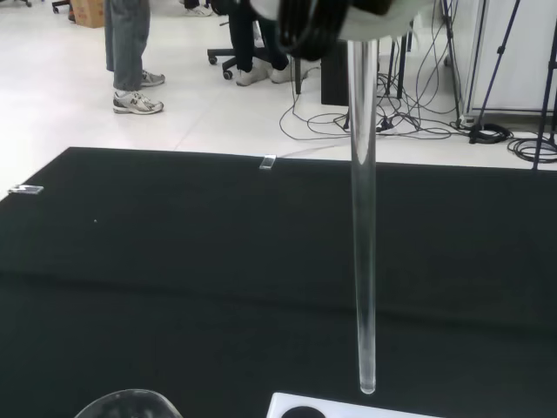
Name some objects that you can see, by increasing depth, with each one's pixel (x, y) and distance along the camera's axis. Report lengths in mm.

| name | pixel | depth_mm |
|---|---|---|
| black cable | [525, 149] | 2574 |
| black tripod | [502, 134] | 2701 |
| black cable | [406, 110] | 3059 |

